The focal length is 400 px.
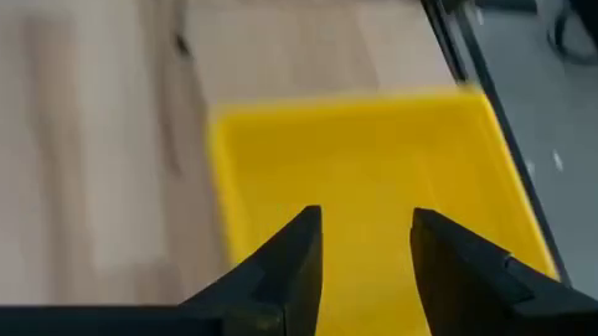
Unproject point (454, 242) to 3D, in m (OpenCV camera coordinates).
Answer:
(0.032, 0.015, 0.079)

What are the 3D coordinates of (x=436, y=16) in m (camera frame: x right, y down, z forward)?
(0.126, -0.139, 0.352)

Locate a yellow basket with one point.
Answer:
(360,161)

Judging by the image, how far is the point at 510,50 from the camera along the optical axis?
60.54 inches

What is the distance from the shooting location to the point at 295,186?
0.263m

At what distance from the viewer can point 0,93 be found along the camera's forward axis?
262mm

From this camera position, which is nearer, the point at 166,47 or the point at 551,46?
the point at 166,47

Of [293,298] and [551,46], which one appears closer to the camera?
[293,298]

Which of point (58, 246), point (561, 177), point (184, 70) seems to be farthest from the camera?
point (561, 177)

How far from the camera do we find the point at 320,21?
0.991 feet

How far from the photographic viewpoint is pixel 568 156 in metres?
1.437

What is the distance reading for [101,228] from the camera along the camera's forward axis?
255 mm

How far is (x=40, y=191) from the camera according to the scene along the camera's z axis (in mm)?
252

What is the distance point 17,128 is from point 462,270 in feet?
0.911

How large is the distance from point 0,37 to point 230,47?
5.75 inches

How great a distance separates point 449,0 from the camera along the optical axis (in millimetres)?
365

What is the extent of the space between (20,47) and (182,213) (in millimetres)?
152

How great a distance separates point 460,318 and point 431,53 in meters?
0.284
